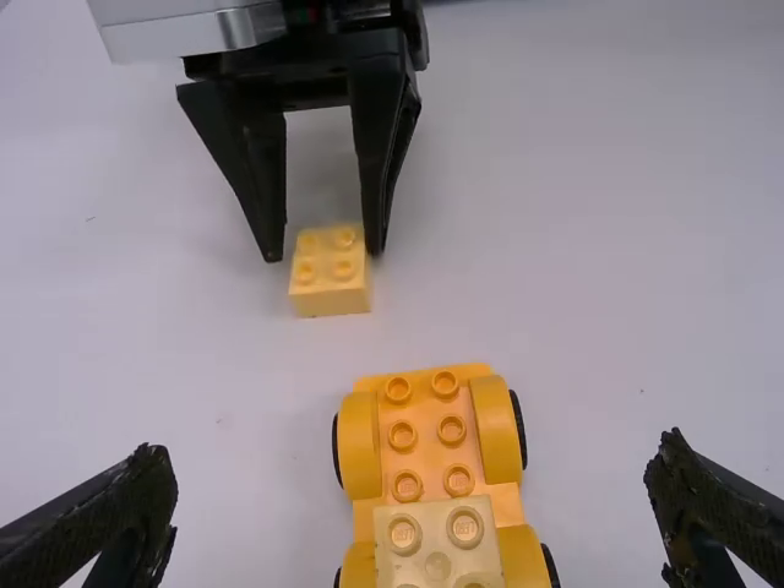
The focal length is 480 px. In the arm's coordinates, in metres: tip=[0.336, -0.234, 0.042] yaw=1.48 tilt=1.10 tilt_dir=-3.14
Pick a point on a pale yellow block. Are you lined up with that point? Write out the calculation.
Pale yellow block: at (437, 551)
Going straight down, the gripper lands at: (433, 514)
Gap right in the picture ~ 0.001 m
Gap up in the picture ~ -0.008 m
Picture right, in the arm's axes = (cos(yaw), sin(yaw)) = (cos(1.48), sin(1.48)) = (0.091, 0.996)
Picture up, in the arm's axes = (-sin(yaw), cos(yaw)) = (-0.996, 0.091)
Move = gap right * picture right + gap up * picture up = 0.001 * (0.091, 0.996) + (-0.008) * (-0.996, 0.091) = (0.008, 0.000) m
New position = tip + move = (0.336, -0.234) + (0.008, 0.000) = (0.344, -0.234) m
Length of the move = sqrt(0.008**2 + 0.000**2) = 0.008 m
Lined up (within 0.02 m)? 0.008 < 0.02, so yes
